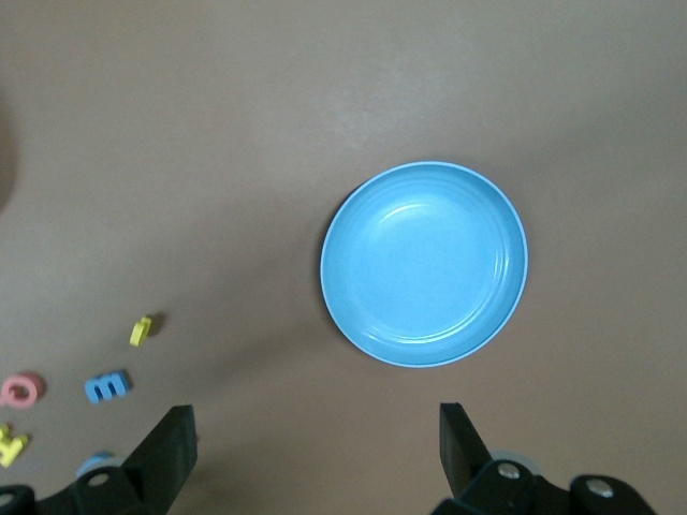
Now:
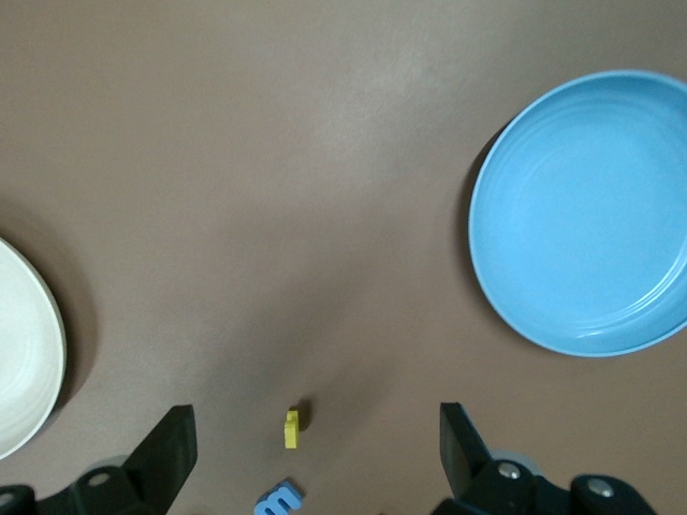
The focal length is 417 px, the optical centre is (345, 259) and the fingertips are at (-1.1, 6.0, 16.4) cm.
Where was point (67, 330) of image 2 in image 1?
out of view
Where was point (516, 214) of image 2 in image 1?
[370, 238]
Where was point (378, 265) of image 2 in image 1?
[255, 234]
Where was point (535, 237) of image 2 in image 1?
[376, 260]
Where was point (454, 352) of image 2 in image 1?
[288, 320]
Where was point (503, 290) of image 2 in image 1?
[337, 287]
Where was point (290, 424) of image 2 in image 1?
[140, 326]
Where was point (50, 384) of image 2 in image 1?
out of view
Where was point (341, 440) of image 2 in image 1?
[177, 354]
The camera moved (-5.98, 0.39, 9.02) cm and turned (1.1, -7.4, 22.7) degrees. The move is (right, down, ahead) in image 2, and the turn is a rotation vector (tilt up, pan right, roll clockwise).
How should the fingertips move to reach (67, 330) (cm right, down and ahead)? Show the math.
In image 1: out of view, so can't triangulate
Estimated depth ≈ 31.6 cm
Right of the camera ≈ -21.4 cm
Down from the camera ≈ 5.5 cm
Offset = (right, down, depth) − fingertips = (-21.4, 5.5, 31.6) − (-1.1, 6.0, 16.4) = (-20.3, -0.5, 15.2) cm
Between the fingers? no
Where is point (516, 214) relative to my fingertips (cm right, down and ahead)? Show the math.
In image 1: (370, 238)
Lens distortion: small
Without the rotation = (370, 238) rotated by (-1.1, 7.4, -22.7) degrees = (415, 227)
Shift in x = 415 − 516 = -101 px
Pixels from centre = 415 − 345 = 70 px
Depth = (focal length × move right − pixels from centre × move ahead) ÷ shift = (417 × (-5.98) − 70 × 9.02) ÷ (-101) = (-2493.66 − 631.4) ÷ (-101) = -3125.06 ÷ (-101) = 30.9 cm
Right of the camera = (x − centre x) × depth ÷ focal length = (516 − 345) × 30.9 ÷ 417 = 12.7 cm
Down from the camera = (y − centre y) × depth ÷ focal length = (214 − 259) × 30.9 ÷ 417 = -3.3 cm
Offset = (right, down, depth) − fingertips = (12.7, -3.3, 30.9) − (-1.1, 6.0, 16.4) = (13.8, -9.3, 14.5) cm
Between the fingers? no
